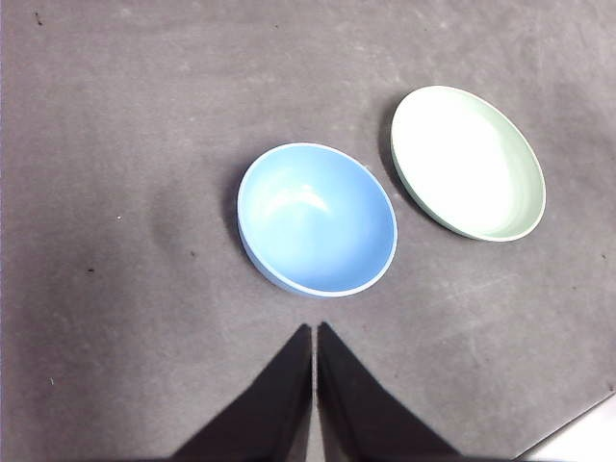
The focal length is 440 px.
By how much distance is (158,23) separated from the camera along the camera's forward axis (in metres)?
0.443

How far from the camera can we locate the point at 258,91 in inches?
17.85

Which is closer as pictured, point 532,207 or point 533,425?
point 533,425

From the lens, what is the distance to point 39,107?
363mm

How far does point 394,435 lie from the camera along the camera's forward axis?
7.1cm

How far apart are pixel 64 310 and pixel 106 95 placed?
0.636 feet

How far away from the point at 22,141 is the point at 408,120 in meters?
0.373

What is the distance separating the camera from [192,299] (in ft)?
1.119

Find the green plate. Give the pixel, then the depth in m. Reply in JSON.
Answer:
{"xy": [467, 162], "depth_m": 0.516}

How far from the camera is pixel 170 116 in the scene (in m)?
0.403

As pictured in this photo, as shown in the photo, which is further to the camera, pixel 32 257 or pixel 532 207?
pixel 532 207

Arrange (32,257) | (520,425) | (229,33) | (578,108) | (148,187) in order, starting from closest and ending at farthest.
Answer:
(32,257), (148,187), (520,425), (229,33), (578,108)

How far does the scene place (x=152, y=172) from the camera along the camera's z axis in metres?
0.374

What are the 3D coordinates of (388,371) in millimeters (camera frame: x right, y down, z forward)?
(62, 119, 374)

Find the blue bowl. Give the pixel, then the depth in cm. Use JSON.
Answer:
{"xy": [316, 218], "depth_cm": 39.8}

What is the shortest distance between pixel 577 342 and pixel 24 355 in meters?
0.500

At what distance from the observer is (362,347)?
37.5 centimetres

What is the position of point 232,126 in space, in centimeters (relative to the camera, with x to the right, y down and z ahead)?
(-8.0, -10.2, 42.4)

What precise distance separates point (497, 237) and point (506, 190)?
0.085 meters
